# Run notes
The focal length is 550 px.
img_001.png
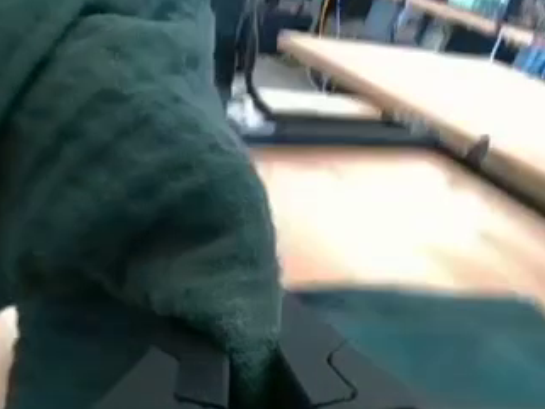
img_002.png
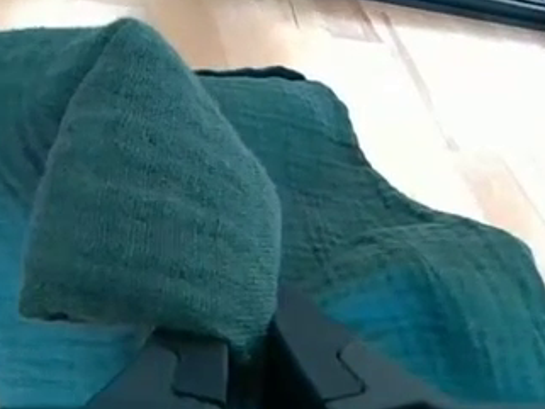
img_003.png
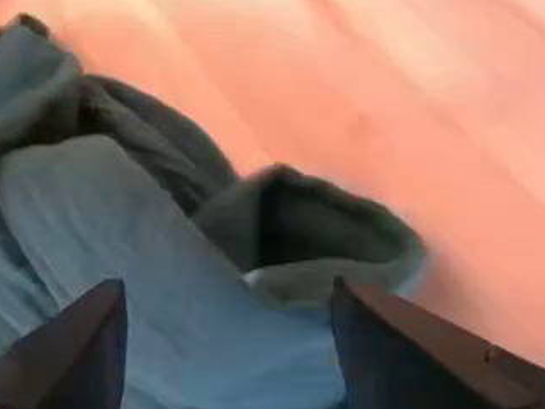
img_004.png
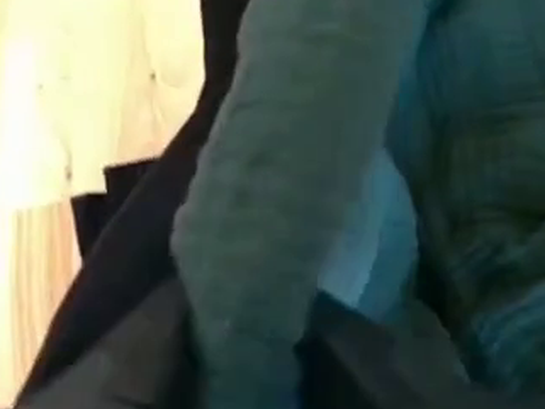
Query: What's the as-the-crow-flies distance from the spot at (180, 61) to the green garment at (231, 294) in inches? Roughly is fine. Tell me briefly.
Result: Just about 10 in.
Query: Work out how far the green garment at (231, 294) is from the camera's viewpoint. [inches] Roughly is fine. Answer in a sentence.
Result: The green garment at (231, 294) sits about 3 in away.
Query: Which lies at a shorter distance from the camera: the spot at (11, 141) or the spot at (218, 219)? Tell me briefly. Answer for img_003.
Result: Looks like the spot at (218, 219).
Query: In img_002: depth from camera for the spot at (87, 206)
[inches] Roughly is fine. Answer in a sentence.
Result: That's 4 in.
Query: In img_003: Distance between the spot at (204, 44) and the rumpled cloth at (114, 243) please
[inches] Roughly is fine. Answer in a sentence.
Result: It's about 4 in.
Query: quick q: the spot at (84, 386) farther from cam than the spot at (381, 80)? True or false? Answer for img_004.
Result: false
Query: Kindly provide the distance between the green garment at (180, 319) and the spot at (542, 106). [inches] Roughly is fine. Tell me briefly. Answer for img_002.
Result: Roughly 18 in in a straight line.
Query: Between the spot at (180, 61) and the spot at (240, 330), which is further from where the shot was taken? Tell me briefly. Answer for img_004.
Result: the spot at (180, 61)
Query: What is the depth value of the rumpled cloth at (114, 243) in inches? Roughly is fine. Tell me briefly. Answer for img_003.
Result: Estimated at 6 in.
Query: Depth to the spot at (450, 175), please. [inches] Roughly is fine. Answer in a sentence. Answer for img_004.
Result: It's 9 in away.
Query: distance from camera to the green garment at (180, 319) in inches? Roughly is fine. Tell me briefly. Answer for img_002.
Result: Depth: 3 in.
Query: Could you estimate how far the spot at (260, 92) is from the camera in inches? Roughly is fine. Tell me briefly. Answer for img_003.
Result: Estimated at 8 in.
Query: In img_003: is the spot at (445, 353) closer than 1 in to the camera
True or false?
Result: false
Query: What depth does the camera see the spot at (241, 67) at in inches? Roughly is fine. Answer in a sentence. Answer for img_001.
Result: It's 23 in away.
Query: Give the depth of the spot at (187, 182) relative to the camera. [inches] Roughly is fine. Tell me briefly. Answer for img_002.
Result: Maybe 4 in.
